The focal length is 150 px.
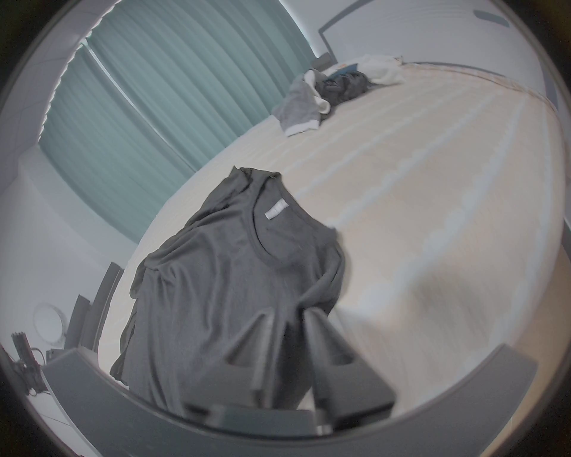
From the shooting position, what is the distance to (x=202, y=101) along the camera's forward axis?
107.3cm

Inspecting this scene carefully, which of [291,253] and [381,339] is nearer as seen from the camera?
[381,339]

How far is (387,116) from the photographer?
0.697ft

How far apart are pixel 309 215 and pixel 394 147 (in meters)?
0.147

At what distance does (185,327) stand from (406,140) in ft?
1.224

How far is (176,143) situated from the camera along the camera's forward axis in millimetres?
1255

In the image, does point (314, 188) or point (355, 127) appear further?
point (355, 127)

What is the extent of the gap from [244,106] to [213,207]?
1.470 meters

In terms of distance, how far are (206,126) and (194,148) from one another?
0.266m

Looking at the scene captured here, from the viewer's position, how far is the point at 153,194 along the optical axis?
1505 mm

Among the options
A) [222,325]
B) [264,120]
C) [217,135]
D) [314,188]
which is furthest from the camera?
[217,135]

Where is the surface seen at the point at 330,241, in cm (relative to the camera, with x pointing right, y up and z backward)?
(3.9, -1.1, -12.8)

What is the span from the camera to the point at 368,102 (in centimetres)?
29.6

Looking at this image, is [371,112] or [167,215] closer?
[371,112]

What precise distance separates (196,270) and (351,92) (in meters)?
0.589

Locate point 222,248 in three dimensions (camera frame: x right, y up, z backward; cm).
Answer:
(-8.9, -2.8, -20.8)

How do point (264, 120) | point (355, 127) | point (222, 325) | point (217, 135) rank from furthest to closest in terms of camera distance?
1. point (217, 135)
2. point (264, 120)
3. point (355, 127)
4. point (222, 325)

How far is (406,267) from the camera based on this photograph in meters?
0.087

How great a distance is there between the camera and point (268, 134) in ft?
1.764

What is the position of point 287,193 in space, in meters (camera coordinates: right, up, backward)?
(0.003, 0.049, -0.211)

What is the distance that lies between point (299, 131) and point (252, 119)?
131.6 centimetres

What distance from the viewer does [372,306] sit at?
8.6 cm

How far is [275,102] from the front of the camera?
124.3 centimetres
